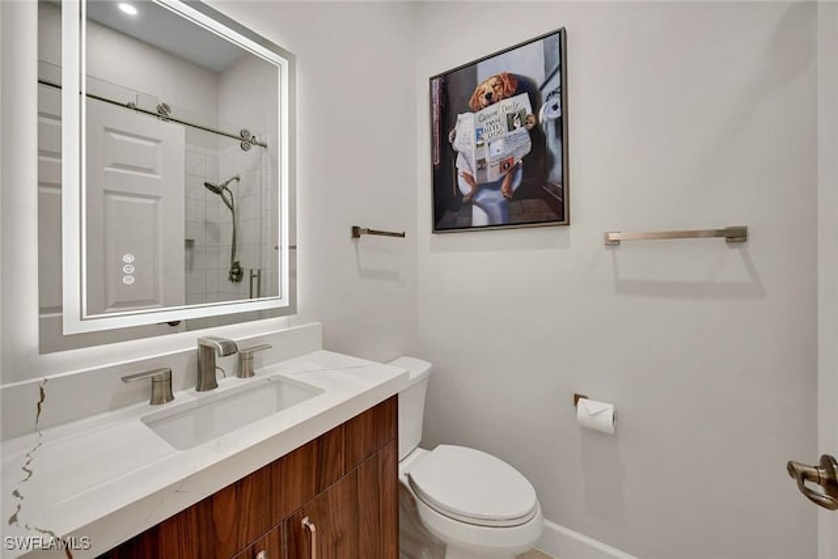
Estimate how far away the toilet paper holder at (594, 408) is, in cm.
135.4
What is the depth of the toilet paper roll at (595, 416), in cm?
125.8
